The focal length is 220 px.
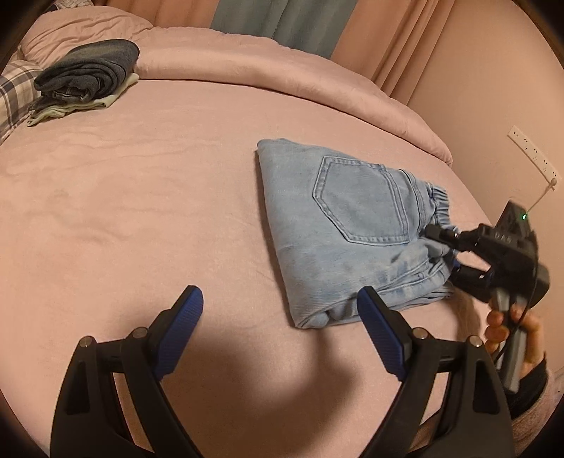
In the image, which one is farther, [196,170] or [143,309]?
[196,170]

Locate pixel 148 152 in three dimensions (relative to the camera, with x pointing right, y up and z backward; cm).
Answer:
(-13.9, 8.4, -18.8)

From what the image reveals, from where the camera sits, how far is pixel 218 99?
33.1 cm

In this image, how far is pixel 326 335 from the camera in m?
0.13

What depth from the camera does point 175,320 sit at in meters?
0.08

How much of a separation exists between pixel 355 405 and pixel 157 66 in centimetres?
62.7

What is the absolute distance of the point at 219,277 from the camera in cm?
14.0

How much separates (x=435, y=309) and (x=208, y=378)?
216mm

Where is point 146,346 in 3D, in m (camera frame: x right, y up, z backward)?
(-0.049, -0.041, -0.060)

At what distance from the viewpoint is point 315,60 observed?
74.6cm

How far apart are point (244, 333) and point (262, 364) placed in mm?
22

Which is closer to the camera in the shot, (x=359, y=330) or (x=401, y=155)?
(x=359, y=330)

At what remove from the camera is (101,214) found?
134 millimetres

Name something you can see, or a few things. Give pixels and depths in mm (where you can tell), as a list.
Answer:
- light blue denim pants (338, 226)
- pink bed cover (141, 197): 156 mm

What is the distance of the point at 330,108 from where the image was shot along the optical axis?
1.668 ft

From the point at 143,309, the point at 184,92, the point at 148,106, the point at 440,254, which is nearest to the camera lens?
the point at 143,309

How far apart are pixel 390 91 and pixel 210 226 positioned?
1.65m

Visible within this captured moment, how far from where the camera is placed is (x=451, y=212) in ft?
1.19
